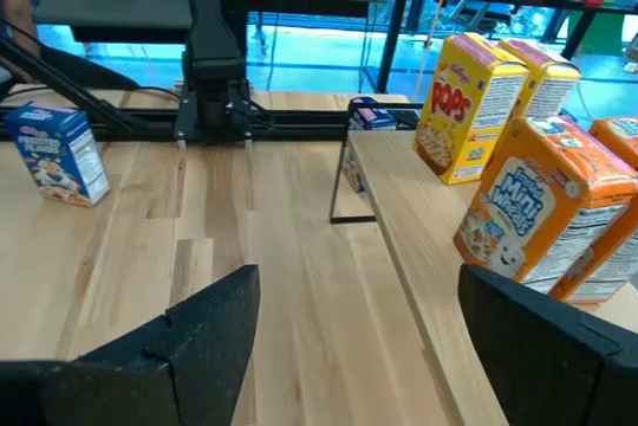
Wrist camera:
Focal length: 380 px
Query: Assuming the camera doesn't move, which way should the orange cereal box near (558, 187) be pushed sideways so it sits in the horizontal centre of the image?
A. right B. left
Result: B
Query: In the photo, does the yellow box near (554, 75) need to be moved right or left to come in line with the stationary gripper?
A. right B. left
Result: B
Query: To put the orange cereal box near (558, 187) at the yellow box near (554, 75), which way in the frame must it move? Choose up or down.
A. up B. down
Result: A
